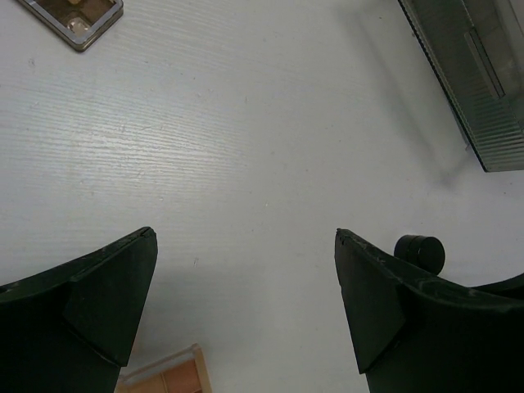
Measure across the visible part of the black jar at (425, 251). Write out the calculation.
Actual span ≈ 5.3 cm
Edges: (399, 239), (445, 260)
Span in pixels = √((445 - 399)² + (260 - 239)²) = 51 px
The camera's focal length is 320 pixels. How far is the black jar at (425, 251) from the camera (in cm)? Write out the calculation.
Depth = focal length × actual span / span in pixels = 320 × 5.3 / 51 = 33.3 cm
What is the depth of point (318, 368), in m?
0.320
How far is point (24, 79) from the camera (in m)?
0.224
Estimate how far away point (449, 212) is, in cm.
41.2
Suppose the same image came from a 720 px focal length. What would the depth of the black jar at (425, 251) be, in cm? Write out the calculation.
Depth = focal length × actual span / span in pixels = 720 × 5.3 / 51 = 74.8 cm
